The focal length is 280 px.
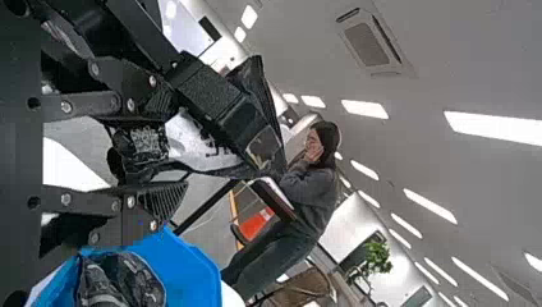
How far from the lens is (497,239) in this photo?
3768 mm

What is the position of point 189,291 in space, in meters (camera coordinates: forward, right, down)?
(0.508, -0.156, 0.255)

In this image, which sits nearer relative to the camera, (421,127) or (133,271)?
(133,271)

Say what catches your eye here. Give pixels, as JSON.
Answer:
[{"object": "black-and-white packet", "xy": [197, 150]}]

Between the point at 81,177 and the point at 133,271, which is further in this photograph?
the point at 81,177

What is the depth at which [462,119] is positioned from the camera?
105.70 inches

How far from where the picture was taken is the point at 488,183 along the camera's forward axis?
3135 mm

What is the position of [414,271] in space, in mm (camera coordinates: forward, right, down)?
(6748, 3429, 2928)

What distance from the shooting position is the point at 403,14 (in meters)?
2.472

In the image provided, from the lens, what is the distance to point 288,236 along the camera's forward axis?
1.640 metres

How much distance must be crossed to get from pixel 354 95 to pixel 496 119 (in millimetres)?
2106

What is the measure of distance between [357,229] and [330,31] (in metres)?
5.170

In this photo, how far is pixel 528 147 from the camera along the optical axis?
7.923 feet

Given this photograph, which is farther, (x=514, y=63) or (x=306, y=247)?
(x=514, y=63)

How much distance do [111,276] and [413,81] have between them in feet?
10.669

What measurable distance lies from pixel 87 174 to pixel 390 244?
7.524 m

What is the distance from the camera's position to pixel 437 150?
348.1cm

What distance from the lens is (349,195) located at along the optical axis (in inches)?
290.44
